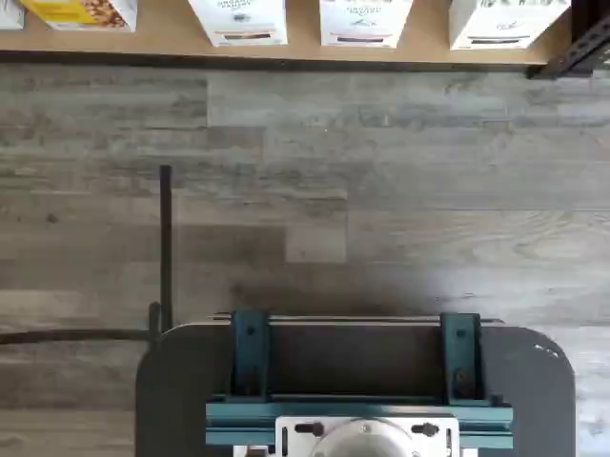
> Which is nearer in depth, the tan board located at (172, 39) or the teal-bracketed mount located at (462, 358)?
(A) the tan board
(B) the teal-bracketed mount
B
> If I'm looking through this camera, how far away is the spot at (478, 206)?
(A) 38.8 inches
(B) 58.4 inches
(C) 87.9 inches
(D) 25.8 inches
A
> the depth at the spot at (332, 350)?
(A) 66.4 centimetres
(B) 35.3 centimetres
A
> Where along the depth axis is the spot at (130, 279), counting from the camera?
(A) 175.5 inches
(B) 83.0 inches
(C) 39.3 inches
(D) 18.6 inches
C
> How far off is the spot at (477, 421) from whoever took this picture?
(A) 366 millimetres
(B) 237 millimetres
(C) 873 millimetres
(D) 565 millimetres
D
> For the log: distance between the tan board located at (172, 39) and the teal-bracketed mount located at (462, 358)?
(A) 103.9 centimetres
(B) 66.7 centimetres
B
